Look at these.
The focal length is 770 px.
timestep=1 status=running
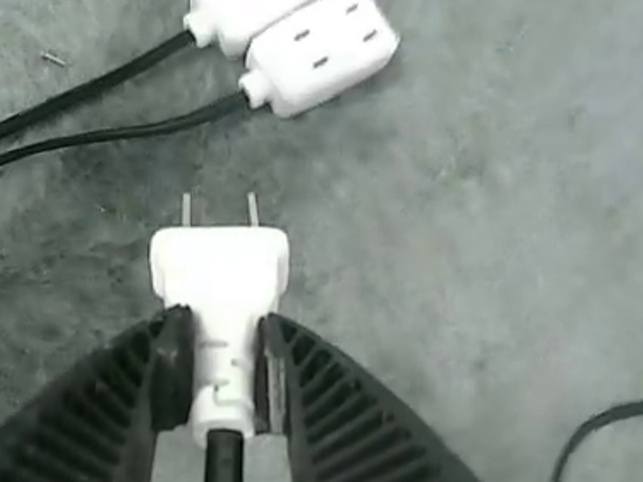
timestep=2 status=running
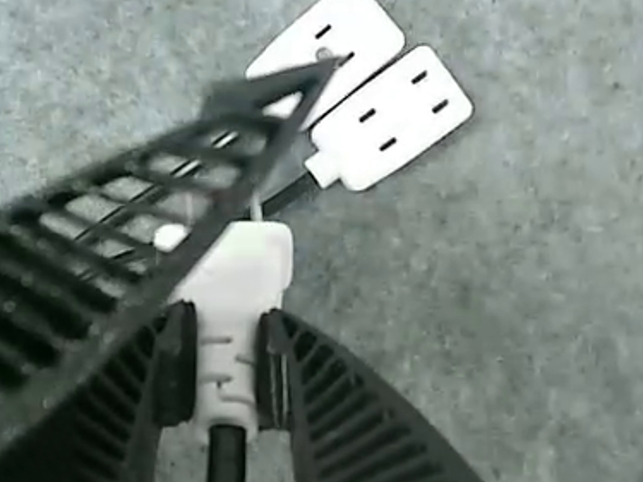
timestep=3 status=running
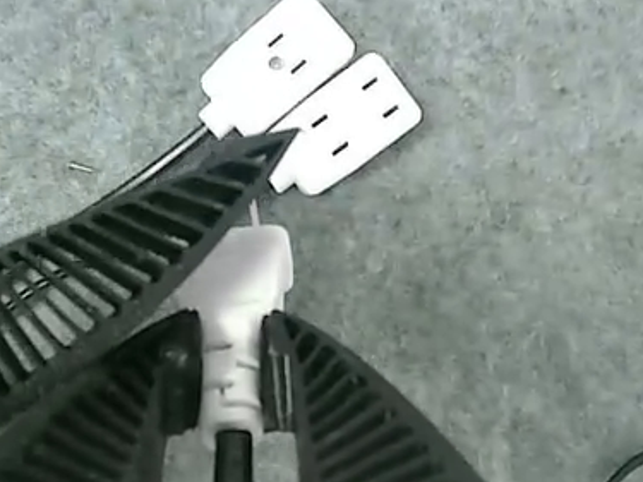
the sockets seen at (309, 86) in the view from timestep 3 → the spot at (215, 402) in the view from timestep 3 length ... 16 cm
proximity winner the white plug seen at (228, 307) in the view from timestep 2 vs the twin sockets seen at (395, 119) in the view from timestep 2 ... the white plug
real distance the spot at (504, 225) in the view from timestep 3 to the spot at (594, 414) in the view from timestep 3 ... 8 cm
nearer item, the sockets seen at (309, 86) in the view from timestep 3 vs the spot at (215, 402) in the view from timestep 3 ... the spot at (215, 402) in the view from timestep 3
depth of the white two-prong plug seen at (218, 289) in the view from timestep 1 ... 14 cm
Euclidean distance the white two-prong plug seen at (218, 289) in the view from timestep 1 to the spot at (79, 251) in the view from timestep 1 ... 13 cm
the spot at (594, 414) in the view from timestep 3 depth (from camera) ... 30 cm
